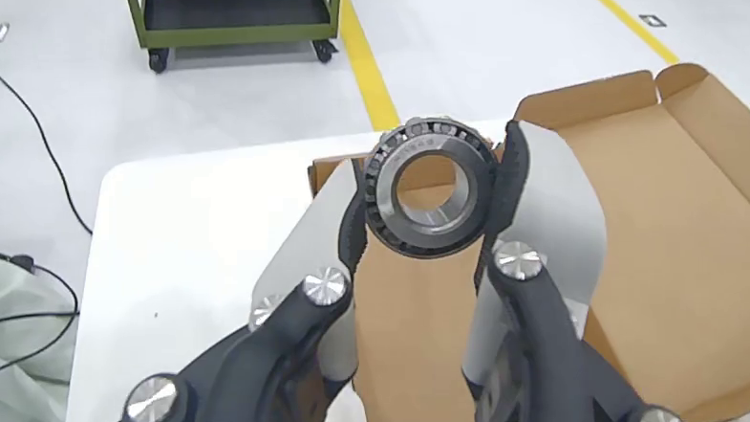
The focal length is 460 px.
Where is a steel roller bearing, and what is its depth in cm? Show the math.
Position in the image: (439, 232)
Edge pixels: (430, 118), (430, 256)
Size in the image = 256 - 118 = 138 px
Physical size ≈ 3.7 cm
Distance = focal length * physical size / size in the image = 460 * 3.7 / 138 = 12.3 cm
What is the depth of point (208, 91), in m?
1.468
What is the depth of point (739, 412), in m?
0.287
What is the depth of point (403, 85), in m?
1.587
